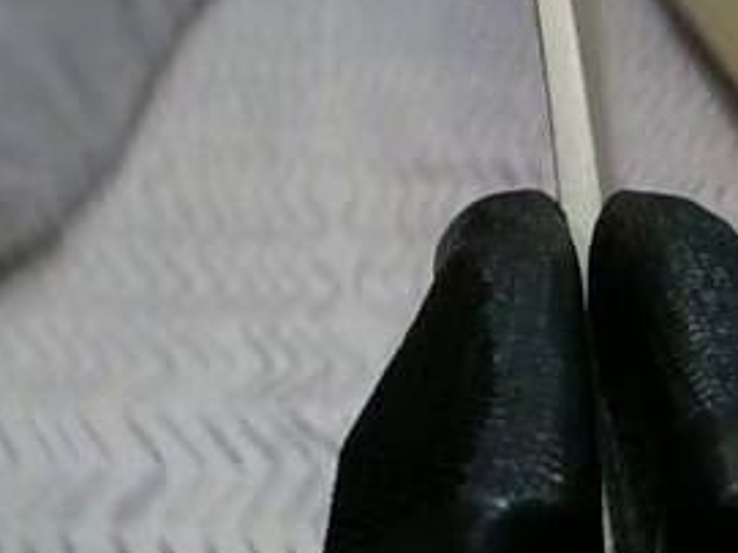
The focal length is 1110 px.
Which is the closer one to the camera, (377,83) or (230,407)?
(230,407)

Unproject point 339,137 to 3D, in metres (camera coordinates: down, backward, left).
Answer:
(-0.092, -0.733, 0.019)

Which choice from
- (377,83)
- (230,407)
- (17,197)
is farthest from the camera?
(377,83)

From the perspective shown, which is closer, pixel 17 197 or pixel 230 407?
pixel 230 407

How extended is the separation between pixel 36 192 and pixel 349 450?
0.571 m

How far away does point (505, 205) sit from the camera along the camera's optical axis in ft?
0.304

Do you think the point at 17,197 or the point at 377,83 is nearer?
the point at 17,197

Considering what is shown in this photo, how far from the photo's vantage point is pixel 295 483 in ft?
1.549

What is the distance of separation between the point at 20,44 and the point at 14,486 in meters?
0.382

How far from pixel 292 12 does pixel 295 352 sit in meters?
0.441

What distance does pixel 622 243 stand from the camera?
3.38 inches

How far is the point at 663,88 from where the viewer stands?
0.836 meters

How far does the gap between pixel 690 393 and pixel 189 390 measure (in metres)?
0.462

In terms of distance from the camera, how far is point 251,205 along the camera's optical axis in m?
0.654

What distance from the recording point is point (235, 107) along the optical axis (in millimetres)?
762

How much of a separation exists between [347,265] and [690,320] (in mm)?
535

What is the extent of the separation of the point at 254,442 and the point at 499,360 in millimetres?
427

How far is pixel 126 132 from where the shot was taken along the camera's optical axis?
712 mm

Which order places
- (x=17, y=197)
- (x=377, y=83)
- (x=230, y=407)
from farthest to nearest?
(x=377, y=83) → (x=17, y=197) → (x=230, y=407)

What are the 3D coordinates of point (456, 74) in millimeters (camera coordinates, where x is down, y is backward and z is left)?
(-153, -827, -66)

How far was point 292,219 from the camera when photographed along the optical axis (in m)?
0.645

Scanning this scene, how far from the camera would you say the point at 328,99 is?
2.557 ft

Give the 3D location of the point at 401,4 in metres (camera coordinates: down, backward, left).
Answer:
(-0.234, -0.937, -0.027)
